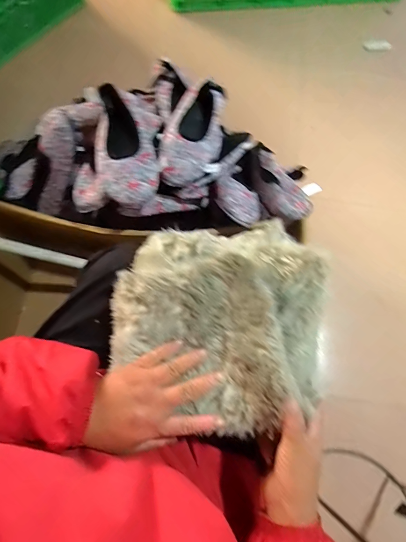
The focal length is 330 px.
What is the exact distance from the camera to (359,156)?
1.19 m

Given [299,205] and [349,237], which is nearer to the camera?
[299,205]

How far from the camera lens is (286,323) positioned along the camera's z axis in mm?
402

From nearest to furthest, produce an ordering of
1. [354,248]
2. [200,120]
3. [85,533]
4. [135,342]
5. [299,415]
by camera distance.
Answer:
[85,533]
[299,415]
[135,342]
[200,120]
[354,248]

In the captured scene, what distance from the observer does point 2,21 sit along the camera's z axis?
1.11m

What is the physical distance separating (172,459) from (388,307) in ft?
2.88

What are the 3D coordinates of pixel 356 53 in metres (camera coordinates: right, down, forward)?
(0.604, -0.854, 1.300)

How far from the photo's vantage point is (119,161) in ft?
2.00

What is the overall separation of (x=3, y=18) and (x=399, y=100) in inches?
56.54

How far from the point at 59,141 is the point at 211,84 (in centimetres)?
33.0

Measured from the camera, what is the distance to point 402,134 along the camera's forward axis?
1206mm

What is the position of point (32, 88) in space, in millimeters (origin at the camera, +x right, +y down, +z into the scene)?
(-661, -704, 1278)

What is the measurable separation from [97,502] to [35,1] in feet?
5.04

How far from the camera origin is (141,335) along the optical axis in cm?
41.1

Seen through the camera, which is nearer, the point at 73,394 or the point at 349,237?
the point at 73,394

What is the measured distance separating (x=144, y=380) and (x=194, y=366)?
6.0 cm

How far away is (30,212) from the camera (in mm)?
702

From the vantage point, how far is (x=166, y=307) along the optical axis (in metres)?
0.41

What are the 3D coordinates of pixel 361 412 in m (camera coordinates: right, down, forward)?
(0.450, 0.400, 0.938)

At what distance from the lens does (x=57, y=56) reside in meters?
1.29

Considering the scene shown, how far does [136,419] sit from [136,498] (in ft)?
0.26

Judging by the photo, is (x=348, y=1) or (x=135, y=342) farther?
(x=348, y=1)

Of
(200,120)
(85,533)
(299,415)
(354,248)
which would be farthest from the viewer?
(354,248)
